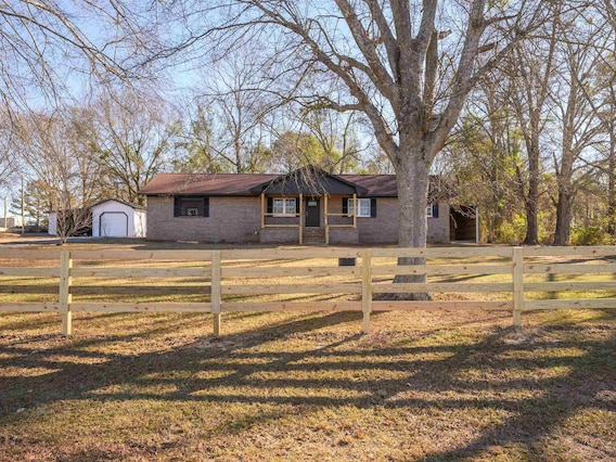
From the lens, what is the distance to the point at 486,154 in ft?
35.0

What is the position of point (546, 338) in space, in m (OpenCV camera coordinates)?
(3.16, 1.43, 5.03)

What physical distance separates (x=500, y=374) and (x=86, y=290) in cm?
537

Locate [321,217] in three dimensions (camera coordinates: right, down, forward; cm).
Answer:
(82, -79, 2275)

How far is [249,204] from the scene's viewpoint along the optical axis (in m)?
22.8

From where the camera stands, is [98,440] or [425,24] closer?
[98,440]

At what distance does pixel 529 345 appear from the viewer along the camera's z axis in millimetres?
4785

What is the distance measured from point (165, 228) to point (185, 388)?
20258mm

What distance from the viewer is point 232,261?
44.7 feet

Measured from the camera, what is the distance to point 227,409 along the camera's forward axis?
3338 mm

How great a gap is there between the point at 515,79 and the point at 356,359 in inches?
236

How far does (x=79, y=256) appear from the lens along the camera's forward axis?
540cm

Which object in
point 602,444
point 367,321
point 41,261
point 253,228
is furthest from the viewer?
point 253,228

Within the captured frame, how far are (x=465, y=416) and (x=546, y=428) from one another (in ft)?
1.95

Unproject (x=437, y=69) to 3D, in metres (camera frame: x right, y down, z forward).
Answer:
(2.53, -3.14, 7.47)

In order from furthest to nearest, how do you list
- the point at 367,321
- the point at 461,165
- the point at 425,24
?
the point at 461,165 > the point at 425,24 > the point at 367,321

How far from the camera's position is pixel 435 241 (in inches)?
894

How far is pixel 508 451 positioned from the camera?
2.69 meters

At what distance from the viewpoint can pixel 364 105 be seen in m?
7.08

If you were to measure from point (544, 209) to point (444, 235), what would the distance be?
29.2 feet

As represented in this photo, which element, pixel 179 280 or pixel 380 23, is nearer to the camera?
pixel 380 23

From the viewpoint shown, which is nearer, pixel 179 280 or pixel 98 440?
pixel 98 440

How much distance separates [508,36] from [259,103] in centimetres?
450
